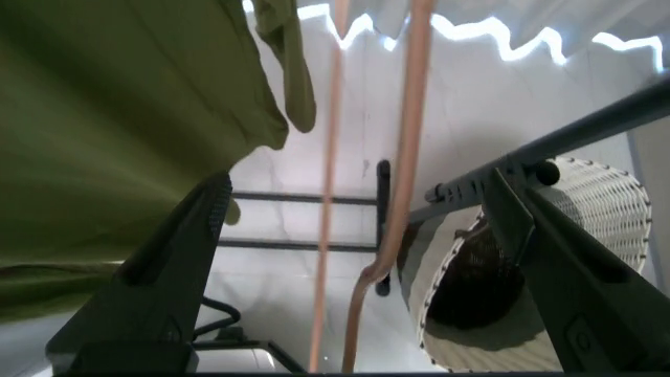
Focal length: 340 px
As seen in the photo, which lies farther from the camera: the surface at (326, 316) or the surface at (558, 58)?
the surface at (558, 58)

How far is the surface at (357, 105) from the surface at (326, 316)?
approx. 67.0 cm

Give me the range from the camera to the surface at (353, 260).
approx. 104.3 cm

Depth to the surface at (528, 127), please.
approx. 112.8 cm

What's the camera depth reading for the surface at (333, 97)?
approx. 110.6 cm

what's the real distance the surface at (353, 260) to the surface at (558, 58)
approx. 101.4 cm

